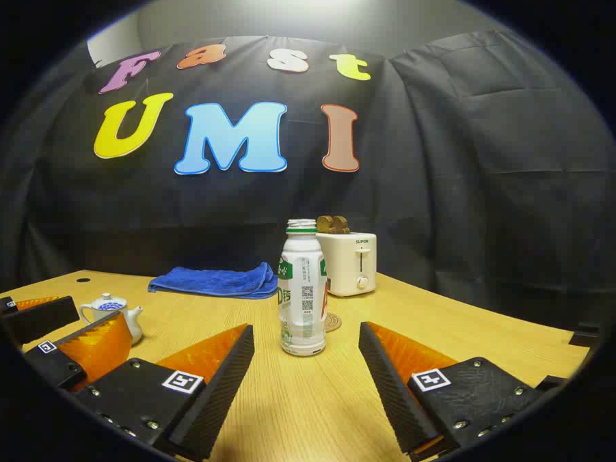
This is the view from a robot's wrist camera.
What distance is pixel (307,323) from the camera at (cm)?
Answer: 24 cm or so.
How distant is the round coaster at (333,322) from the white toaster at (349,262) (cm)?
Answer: Approximately 17 cm.
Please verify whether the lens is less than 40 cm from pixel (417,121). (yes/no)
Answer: no
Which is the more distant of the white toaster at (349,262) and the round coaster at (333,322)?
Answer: The white toaster is further away.
